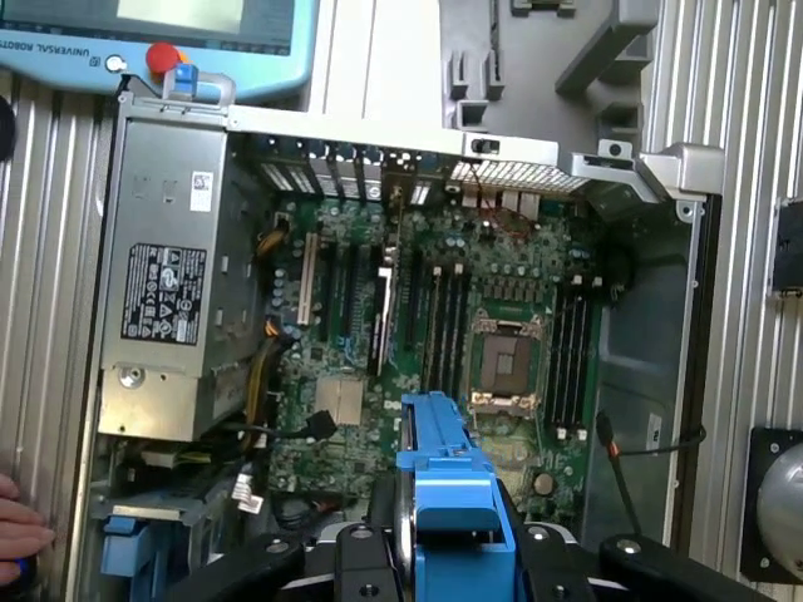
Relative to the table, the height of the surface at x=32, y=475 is 0.000 m.
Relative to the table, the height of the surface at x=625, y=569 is 0.411 m.
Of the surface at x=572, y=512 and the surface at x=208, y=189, the surface at x=208, y=189 is higher.
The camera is 0.502 m above the table.
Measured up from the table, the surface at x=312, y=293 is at 0.027 m.
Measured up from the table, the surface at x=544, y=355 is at 0.022 m.
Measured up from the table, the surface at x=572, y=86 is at 0.021 m.
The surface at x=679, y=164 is 0.169 m above the table.
